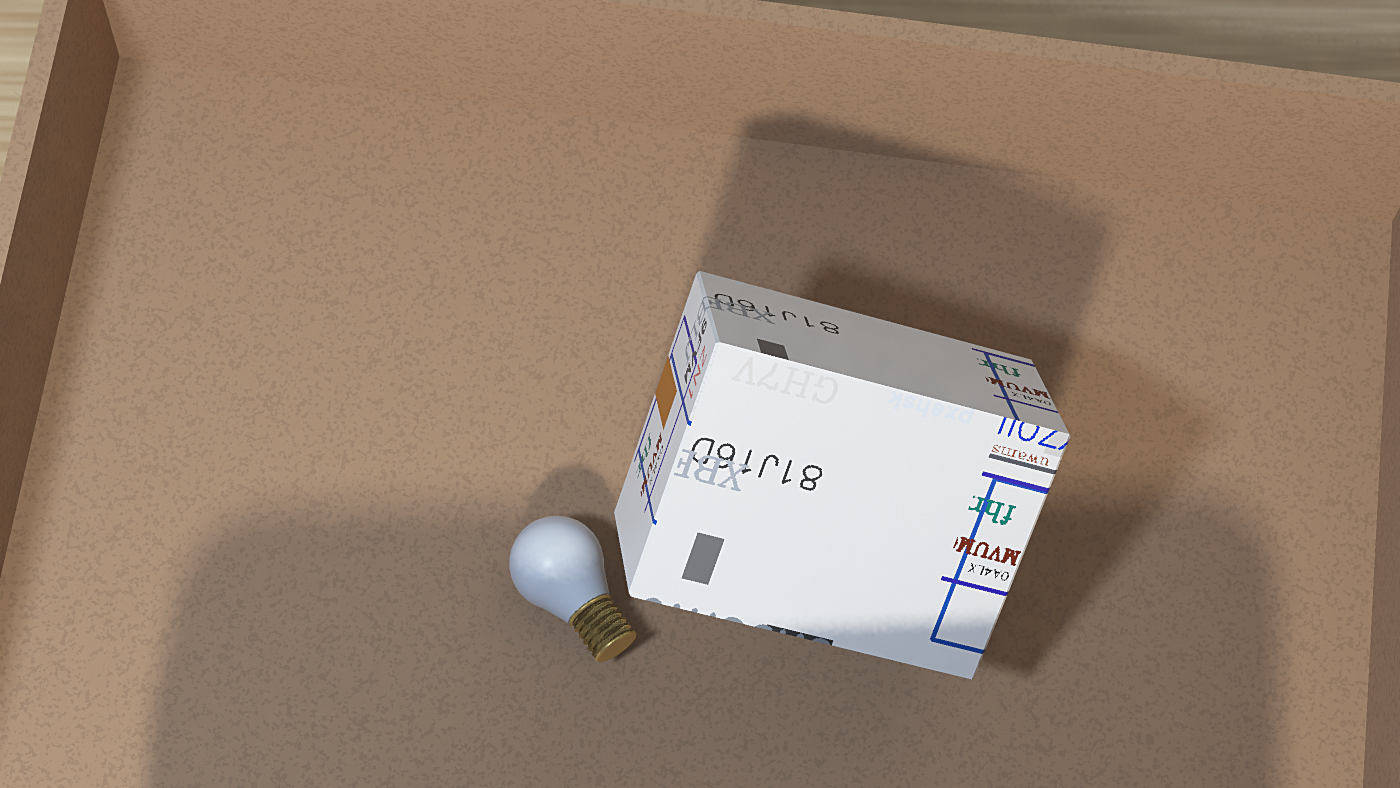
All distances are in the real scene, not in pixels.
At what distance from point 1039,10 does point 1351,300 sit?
0.132 metres

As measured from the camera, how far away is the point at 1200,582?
906mm

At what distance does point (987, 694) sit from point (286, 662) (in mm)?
197

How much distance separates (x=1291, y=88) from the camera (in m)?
0.886

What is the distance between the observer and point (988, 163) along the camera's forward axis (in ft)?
3.119

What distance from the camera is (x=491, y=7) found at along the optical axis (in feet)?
2.961

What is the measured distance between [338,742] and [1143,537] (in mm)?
236

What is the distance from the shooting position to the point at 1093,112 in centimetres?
91.3

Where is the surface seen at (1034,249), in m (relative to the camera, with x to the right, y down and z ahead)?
(0.100, -0.043, 0.944)

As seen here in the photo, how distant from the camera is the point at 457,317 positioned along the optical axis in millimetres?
931

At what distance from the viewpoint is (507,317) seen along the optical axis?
931 millimetres

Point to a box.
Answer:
(837, 477)

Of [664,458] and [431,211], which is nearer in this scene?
[664,458]

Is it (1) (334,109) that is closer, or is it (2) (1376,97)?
(2) (1376,97)

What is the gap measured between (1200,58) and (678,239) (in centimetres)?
16.3

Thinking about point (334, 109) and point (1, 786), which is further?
point (334, 109)

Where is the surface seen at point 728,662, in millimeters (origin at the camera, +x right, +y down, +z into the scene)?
(8, 76, 893)

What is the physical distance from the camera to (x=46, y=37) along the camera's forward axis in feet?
2.891
